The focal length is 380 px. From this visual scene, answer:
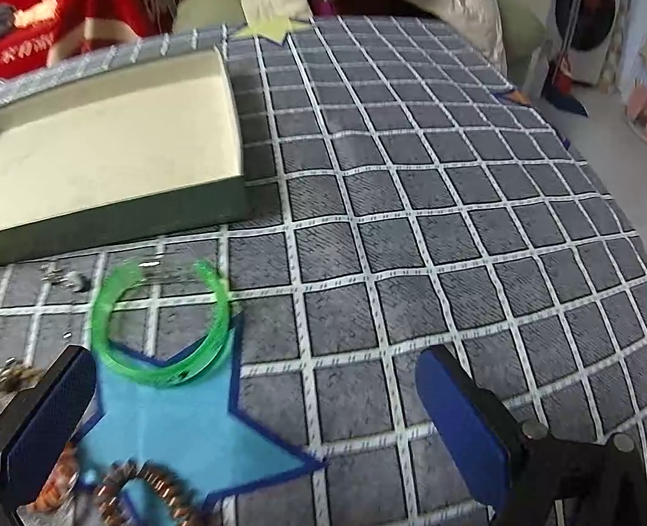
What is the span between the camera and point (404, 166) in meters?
0.262

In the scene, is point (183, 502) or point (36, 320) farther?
point (36, 320)

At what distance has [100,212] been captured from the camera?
187 mm

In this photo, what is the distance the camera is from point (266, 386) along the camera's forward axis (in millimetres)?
170

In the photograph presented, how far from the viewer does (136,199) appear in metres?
0.188

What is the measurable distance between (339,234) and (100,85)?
290mm

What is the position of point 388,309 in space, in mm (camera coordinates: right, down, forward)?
(34, 24, 196)

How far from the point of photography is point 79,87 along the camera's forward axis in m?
0.295

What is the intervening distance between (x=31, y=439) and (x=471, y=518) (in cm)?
17.1

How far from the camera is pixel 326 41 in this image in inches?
15.53

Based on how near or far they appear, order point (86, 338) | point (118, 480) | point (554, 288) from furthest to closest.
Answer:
point (554, 288)
point (86, 338)
point (118, 480)

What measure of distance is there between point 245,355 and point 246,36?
15.70 inches

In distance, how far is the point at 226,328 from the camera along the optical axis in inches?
7.21

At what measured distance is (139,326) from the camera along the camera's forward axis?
18.2 centimetres

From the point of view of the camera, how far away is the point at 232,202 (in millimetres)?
212

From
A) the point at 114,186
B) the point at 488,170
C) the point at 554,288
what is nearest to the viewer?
the point at 554,288

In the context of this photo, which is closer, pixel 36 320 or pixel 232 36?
pixel 36 320

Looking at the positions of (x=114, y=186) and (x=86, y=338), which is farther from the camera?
(x=114, y=186)

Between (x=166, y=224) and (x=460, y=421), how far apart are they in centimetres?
19.0

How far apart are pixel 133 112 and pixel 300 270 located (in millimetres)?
232

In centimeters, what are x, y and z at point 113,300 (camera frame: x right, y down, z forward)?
(-11.5, 2.3, 18.8)

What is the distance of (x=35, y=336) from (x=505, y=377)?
25.9cm

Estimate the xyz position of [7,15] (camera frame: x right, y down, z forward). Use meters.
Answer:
(-1.138, -0.940, 0.812)
